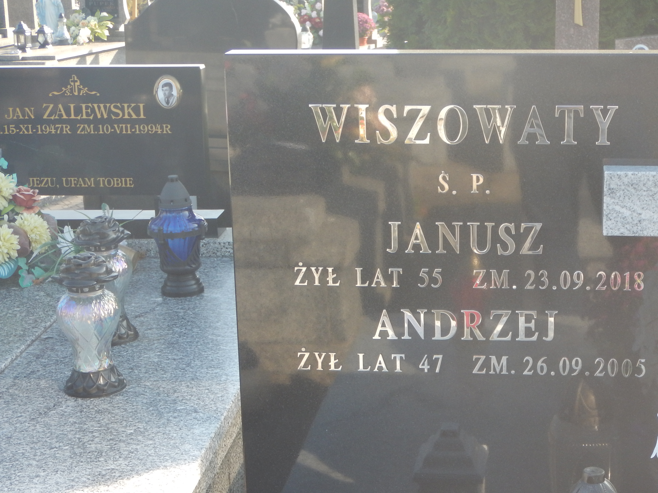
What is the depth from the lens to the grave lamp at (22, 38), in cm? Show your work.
Opposite edges: (22, 21), (22, 51)
Real span across the view ~ 24.9 cm
Span in the image = 51 - 21 = 30 px
Focal length ~ 1390 px
Depth = focal length * real span / span in the image = 1390 * 24.9 / 30 = 1153.7 cm
